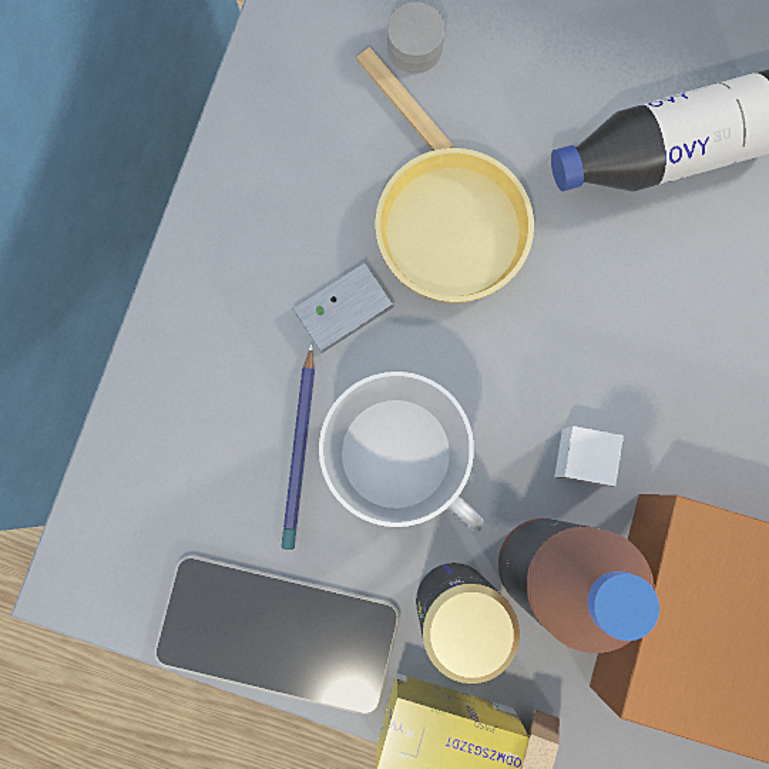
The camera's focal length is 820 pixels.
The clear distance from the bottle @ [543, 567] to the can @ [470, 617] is 10 millimetres.
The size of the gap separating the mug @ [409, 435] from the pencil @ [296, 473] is 23 millimetres.
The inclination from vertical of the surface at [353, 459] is 90 deg.
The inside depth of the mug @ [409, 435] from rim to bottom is 83 millimetres.
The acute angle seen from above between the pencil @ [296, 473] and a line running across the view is 84 deg.
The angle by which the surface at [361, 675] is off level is 0 deg.
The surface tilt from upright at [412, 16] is 90 deg.
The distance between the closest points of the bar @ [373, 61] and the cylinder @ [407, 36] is 8 millimetres.
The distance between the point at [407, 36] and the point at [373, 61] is 34 millimetres.
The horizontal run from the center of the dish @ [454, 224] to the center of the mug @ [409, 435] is 170 millimetres.
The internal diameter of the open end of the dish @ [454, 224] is 106 millimetres.
